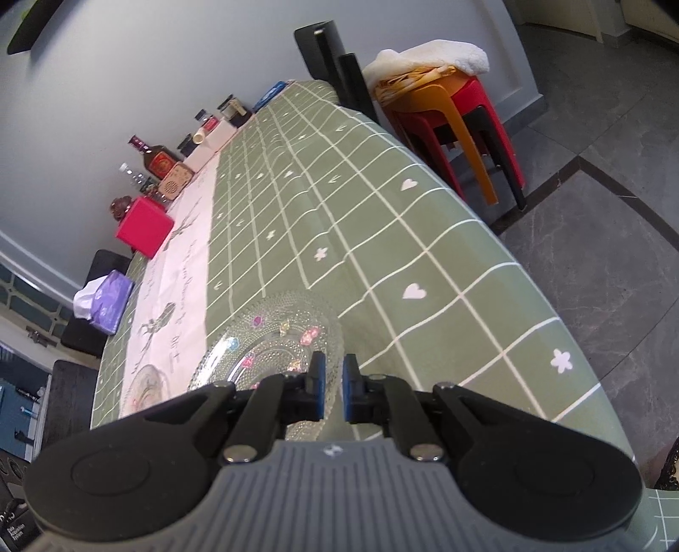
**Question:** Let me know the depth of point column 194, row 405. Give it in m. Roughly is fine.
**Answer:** About 0.08 m.

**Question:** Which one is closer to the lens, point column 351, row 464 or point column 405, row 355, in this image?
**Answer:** Point column 351, row 464.

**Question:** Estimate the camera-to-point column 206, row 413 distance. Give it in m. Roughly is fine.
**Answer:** About 0.07 m.

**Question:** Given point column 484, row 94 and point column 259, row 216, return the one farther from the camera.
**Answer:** Point column 484, row 94.

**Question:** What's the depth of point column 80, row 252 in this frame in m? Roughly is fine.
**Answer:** About 1.03 m.

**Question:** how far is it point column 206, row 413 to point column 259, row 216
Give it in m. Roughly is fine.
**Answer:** About 0.38 m.

